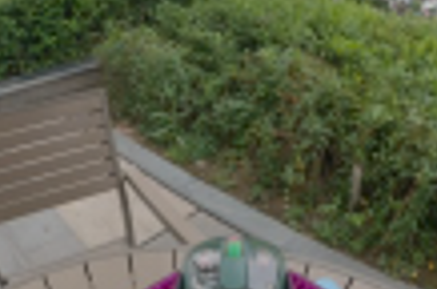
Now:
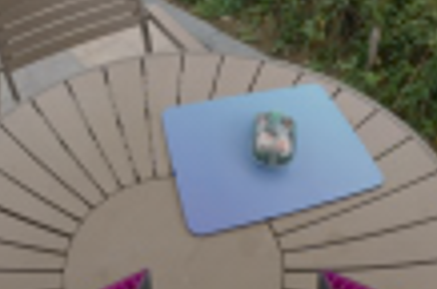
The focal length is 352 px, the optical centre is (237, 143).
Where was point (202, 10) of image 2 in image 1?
[175, 154]
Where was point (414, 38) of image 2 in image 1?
[399, 171]
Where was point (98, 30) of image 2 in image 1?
[72, 191]
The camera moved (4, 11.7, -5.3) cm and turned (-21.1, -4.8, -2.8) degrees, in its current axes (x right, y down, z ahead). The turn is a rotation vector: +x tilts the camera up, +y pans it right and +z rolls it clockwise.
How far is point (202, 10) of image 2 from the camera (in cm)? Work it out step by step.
Match in image 1: (175, 154)
Lens distortion: too large to triangulate
Depth ≈ 222.7 cm
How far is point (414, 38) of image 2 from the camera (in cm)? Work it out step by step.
Match in image 1: (399, 171)
Lens distortion: too large to triangulate
Depth ≈ 138.9 cm
